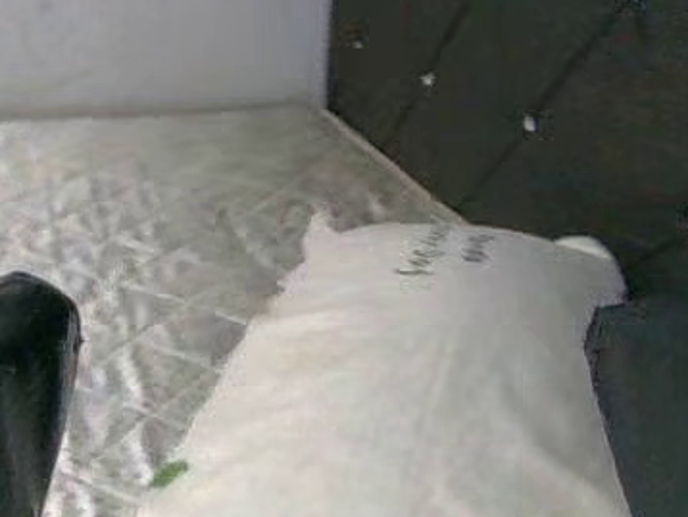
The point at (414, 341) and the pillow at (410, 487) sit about 13 cm from each other.
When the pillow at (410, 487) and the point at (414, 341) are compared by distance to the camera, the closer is the pillow at (410, 487).
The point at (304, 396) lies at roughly 50 cm from the camera.
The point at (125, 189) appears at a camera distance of 116 cm.
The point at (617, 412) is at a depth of 10 cm.
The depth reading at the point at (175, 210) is 110 cm.
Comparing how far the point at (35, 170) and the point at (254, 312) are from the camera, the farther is the point at (35, 170).
